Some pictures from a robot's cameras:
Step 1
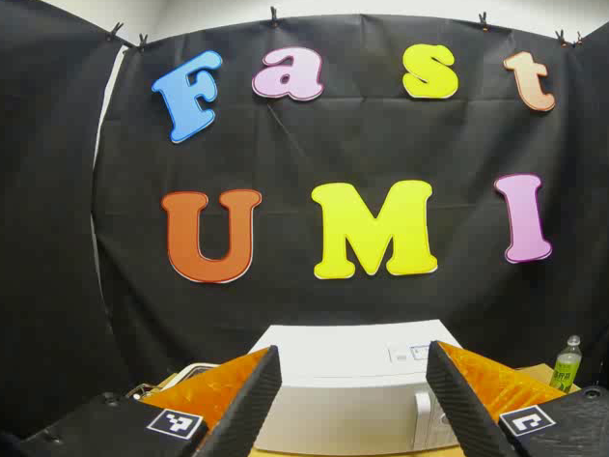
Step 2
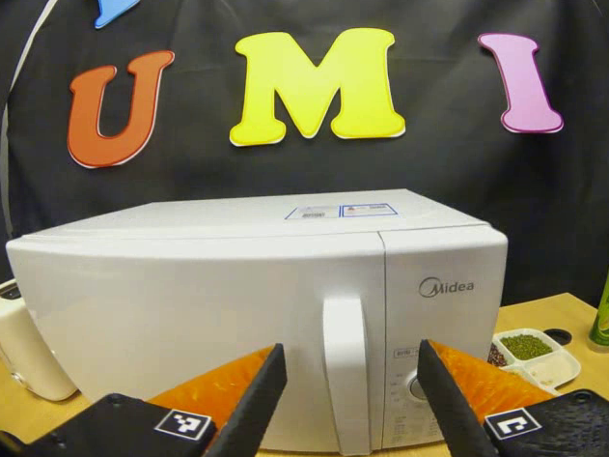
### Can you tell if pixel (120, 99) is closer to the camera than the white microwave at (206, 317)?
no

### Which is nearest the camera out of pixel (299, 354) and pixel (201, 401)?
pixel (201, 401)

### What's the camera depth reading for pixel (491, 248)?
13.9 cm

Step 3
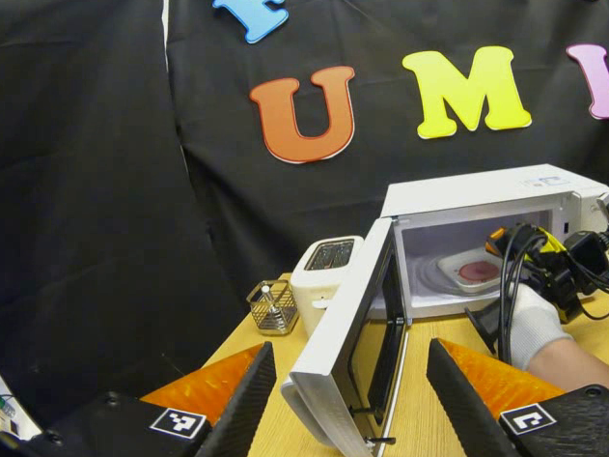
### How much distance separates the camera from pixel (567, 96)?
56.3 cm

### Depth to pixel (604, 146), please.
55.2 cm

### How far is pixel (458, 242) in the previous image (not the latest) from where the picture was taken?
14.0 cm

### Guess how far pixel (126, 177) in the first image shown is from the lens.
85.3 cm

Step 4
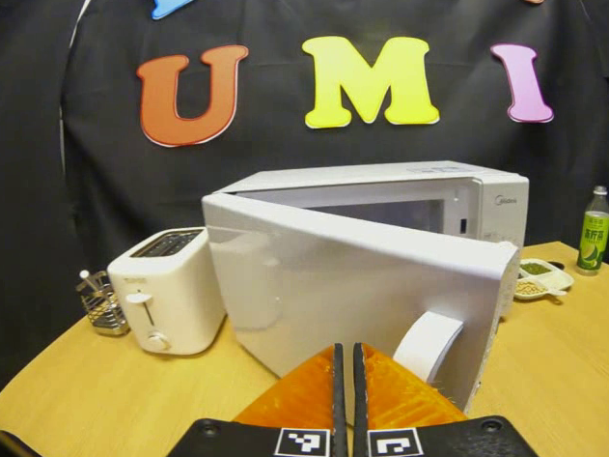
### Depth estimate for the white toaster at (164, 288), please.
35.6 cm

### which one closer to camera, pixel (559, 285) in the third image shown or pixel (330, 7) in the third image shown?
pixel (559, 285) in the third image shown

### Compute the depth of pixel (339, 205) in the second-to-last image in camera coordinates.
85.1 cm

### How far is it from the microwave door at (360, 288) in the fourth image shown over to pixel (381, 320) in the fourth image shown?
2.3 cm

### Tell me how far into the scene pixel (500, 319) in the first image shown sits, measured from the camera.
73.0 cm

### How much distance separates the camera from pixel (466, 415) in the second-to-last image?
8.0 cm

